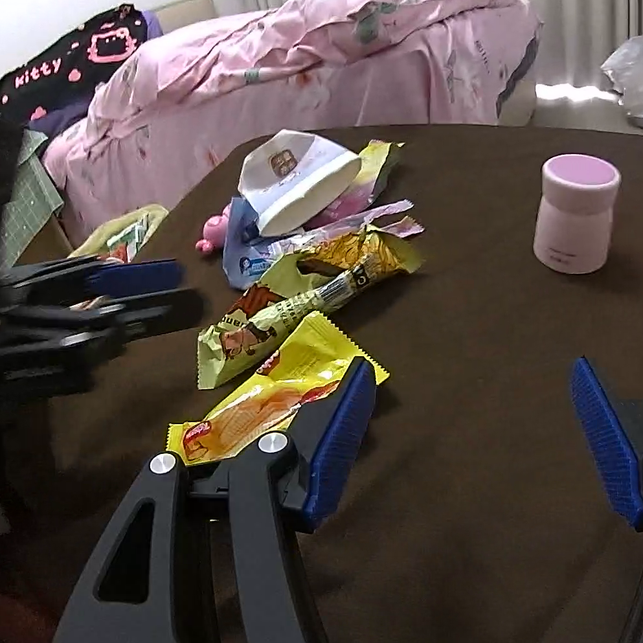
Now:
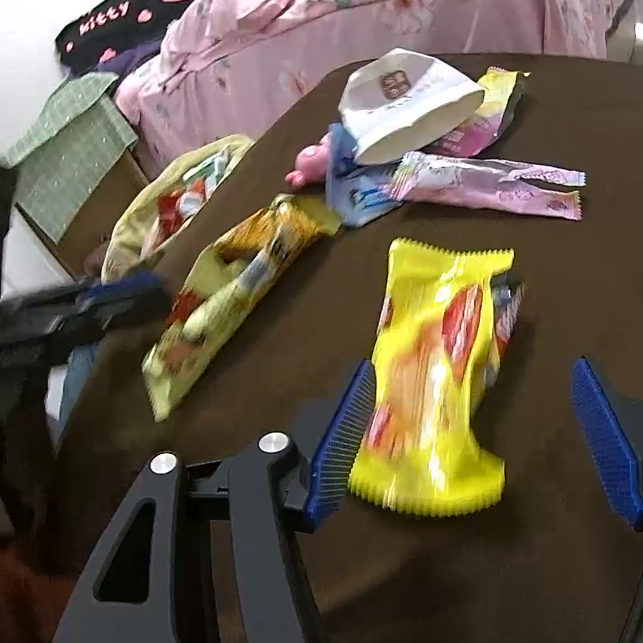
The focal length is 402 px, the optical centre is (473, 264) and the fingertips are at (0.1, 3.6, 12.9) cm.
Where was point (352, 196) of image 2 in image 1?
[241, 263]
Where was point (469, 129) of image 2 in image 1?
[346, 198]
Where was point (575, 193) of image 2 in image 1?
[413, 244]
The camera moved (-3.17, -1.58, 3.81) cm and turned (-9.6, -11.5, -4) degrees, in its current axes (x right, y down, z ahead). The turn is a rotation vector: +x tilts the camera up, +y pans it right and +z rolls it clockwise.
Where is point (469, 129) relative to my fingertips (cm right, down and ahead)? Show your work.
Match in image 1: (346, 198)
Lens distortion: too large to triangulate
Estimated depth ≈ 27.6 cm
Right of the camera ≈ -0.3 cm
Down from the camera ≈ -9.6 cm
Offset = (right, down, depth) - fingertips = (-0.3, -9.6, 27.6) - (0.1, 3.6, 12.9) = (-0.4, -13.2, 14.7) cm
Would the fingertips close on that exact spot? no
